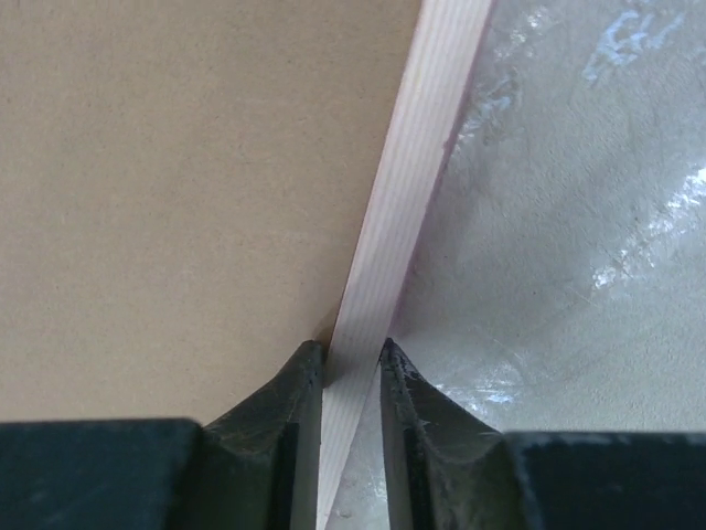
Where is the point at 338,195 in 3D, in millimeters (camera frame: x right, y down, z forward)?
(-4, -20, 137)

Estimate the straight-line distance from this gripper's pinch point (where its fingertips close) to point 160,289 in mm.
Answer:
70

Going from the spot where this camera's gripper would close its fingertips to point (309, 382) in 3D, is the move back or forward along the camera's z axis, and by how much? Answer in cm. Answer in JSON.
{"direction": "back", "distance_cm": 4.1}

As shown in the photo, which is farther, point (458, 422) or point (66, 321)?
point (66, 321)

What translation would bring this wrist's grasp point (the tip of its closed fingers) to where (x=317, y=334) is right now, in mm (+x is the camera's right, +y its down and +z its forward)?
(-12, -6, 4)

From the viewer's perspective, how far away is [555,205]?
13.3cm

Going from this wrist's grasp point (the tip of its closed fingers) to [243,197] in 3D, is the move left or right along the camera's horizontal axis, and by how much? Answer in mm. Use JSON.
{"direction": "left", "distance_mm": 33}

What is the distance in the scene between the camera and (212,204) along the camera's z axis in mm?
148

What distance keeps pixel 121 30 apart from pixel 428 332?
0.13m

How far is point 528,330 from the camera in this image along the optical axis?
0.15m

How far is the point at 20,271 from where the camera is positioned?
179 millimetres

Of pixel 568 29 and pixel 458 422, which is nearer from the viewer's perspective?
pixel 458 422

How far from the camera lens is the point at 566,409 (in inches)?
5.88

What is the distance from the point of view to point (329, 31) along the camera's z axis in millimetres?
126

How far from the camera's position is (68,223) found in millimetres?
166

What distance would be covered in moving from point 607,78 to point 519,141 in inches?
1.02

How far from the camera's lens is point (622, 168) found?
0.414ft

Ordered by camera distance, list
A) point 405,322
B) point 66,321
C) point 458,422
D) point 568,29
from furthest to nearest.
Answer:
point 66,321 → point 405,322 → point 568,29 → point 458,422

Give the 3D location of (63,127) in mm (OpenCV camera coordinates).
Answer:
(-94, -44, 156)

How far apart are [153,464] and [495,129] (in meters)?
0.12

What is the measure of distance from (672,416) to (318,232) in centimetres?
12.0

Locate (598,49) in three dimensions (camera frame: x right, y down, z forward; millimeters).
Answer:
(62, -55, 120)

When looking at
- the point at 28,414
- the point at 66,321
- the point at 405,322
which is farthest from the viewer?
the point at 28,414

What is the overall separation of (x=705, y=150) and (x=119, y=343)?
0.634ft

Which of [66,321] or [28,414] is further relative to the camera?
[28,414]

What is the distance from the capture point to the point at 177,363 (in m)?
0.17

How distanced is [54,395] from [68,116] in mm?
113
